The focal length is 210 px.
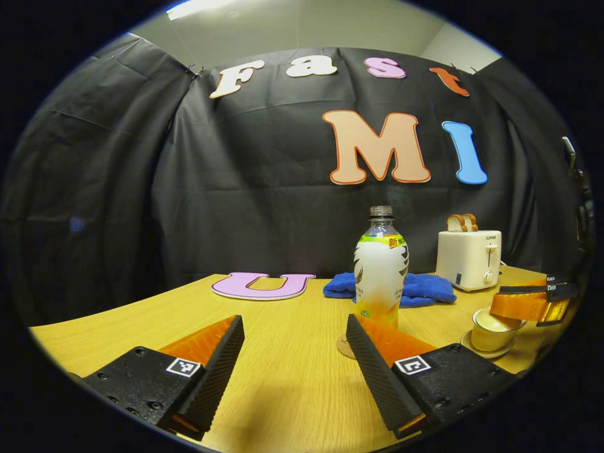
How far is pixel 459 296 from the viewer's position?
35.3 cm

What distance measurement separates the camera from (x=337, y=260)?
0.699m

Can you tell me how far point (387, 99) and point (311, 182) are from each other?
0.553 metres

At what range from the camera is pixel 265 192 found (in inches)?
28.41

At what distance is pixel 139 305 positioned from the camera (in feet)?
1.121

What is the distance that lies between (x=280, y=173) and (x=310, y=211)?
192 mm

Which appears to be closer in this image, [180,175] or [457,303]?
[457,303]

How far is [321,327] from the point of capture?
11.90 inches

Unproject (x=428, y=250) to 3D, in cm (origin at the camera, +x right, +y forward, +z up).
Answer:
(47.5, 64.5, -10.1)

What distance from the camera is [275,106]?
69.5 cm

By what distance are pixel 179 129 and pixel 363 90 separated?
2.906 ft

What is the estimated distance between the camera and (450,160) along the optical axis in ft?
2.005

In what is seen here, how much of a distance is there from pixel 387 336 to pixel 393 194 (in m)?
0.655

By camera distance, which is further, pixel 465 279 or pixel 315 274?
pixel 315 274

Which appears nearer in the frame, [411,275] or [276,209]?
[411,275]

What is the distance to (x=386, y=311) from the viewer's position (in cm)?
20.3

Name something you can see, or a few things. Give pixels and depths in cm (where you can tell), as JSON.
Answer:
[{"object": "round coaster", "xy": [343, 346], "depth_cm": 22.7}, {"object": "clear water bottle", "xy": [381, 267]}, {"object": "teacup", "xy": [489, 330]}]

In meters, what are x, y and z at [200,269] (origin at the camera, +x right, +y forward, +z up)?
(-0.437, 0.770, -0.210)
